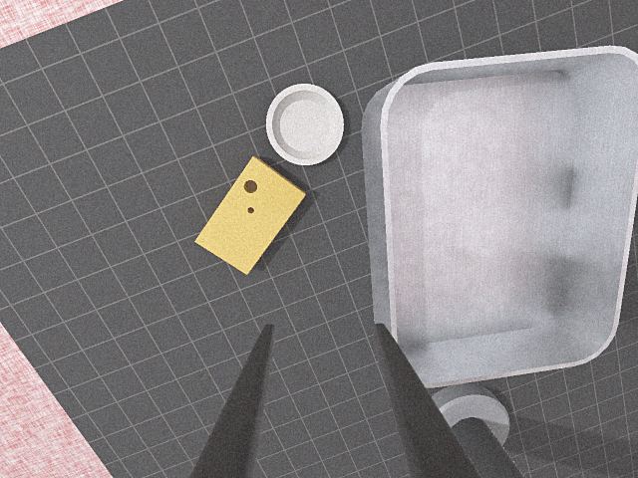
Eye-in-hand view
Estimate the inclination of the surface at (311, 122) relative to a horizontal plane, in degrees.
0 degrees.
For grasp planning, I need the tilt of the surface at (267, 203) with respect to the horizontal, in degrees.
0 degrees.
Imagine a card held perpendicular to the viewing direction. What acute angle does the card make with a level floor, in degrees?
16 degrees.
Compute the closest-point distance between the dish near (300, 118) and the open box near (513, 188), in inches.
0.6 in.
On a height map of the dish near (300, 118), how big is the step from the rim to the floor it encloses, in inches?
0.3 in.
